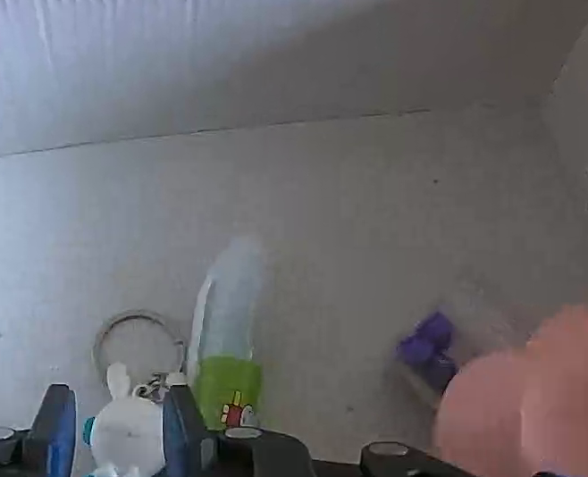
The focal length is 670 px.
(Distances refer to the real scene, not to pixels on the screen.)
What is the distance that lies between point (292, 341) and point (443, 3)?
0.130 metres

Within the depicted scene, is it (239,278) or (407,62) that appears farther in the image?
(407,62)

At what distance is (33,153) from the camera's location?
23.8 centimetres

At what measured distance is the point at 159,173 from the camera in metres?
0.242

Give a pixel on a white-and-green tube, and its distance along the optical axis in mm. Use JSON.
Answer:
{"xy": [227, 339], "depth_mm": 200}

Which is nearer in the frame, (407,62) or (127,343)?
(127,343)

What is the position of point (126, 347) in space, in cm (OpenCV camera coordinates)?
(-5.3, 3.5, 20.7)

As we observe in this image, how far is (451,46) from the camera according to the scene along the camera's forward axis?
0.808 feet

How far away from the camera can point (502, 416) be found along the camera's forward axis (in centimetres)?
15.7

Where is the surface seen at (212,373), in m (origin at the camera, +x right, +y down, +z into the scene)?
(-0.023, 0.039, 0.191)

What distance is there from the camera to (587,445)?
15.3cm

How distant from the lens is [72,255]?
8.70 inches

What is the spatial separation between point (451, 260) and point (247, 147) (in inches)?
3.46

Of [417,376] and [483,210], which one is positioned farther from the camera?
[483,210]

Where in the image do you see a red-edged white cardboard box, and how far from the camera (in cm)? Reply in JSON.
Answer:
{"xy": [216, 40], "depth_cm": 21.7}

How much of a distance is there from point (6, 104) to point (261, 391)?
0.428 ft

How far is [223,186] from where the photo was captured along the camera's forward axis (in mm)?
244

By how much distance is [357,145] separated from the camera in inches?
10.34

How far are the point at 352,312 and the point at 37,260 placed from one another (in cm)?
10.9
